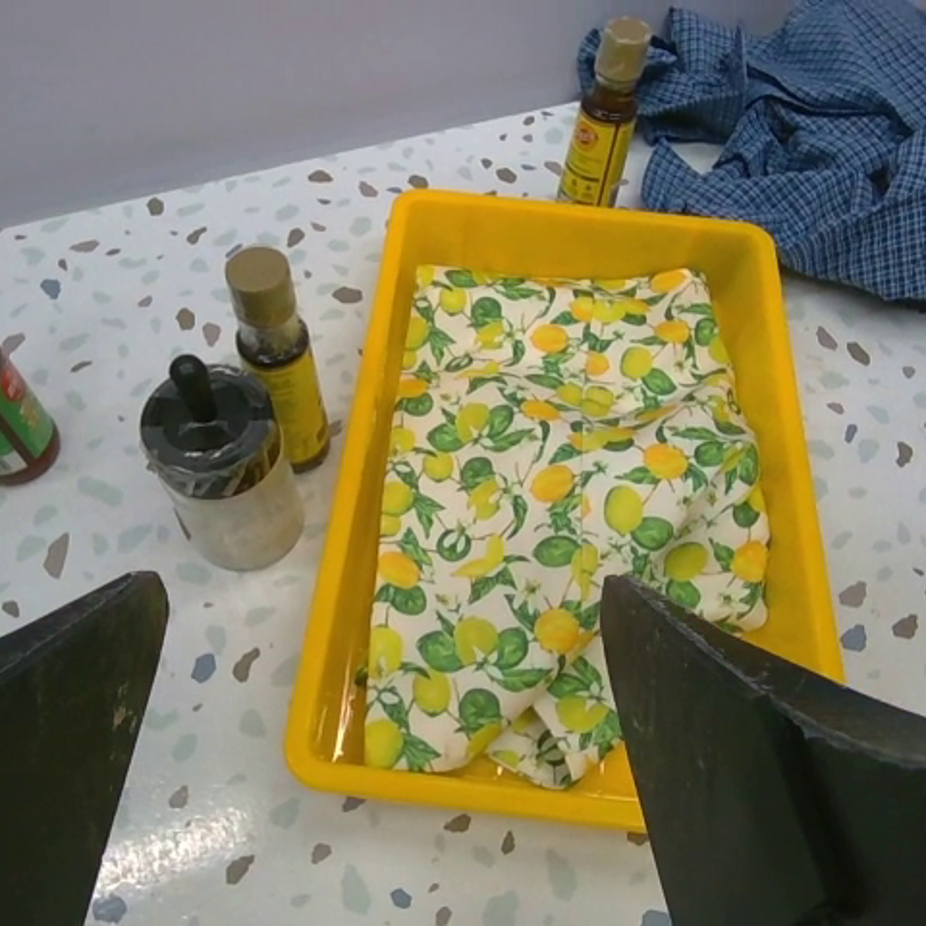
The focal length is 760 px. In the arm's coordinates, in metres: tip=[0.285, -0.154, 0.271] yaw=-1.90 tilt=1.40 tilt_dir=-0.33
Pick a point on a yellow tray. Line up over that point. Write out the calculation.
Yellow tray: pixel (460, 230)
Going straight down, the gripper lands at: (399, 776)
Gap right in the image ≈ 0.038 m
Gap up in the image ≈ 0.345 m
Image right, in the arm's axes = (cos(yaw), sin(yaw)) = (cos(-1.90), sin(-1.90)) = (-0.323, -0.946)
Image up, in the arm's axes = (-sin(yaw), cos(yaw)) = (0.946, -0.323)
Move = gap right · image right + gap up · image up = 0.038 · (-0.323, -0.946) + 0.345 · (0.946, -0.323) = (0.314, -0.147) m
New position = tip + move = (0.285, -0.154) + (0.314, -0.147) = (0.599, -0.301) m
Length of the move = √(0.314² + (-0.147)²) = 0.347 m
Lined up to begin with (within 0.02 m)? 0.347 ≥ 0.02, so no
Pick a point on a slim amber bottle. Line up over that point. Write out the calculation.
Slim amber bottle: pixel (606, 114)
Going straight down, the gripper lands at: (399, 776)
Gap right in the image ≈ 0.127 m
Gap up in the image ≈ 0.379 m
Image right, in the arm's axes = (cos(yaw), sin(yaw)) = (cos(-1.90), sin(-1.90)) = (-0.323, -0.946)
Image up, in the arm's axes = (-sin(yaw), cos(yaw)) = (0.946, -0.323)
Move = gap right · image right + gap up · image up = 0.127 · (-0.323, -0.946) + 0.379 · (0.946, -0.323) = (0.318, -0.243) m
New position = tip + move = (0.285, -0.154) + (0.318, -0.243) = (0.603, -0.397) m
Length of the move = √(0.318² + (-0.243)²) = 0.400 m
Lined up to begin with (within 0.02 m)? 0.400 ≥ 0.02, so no
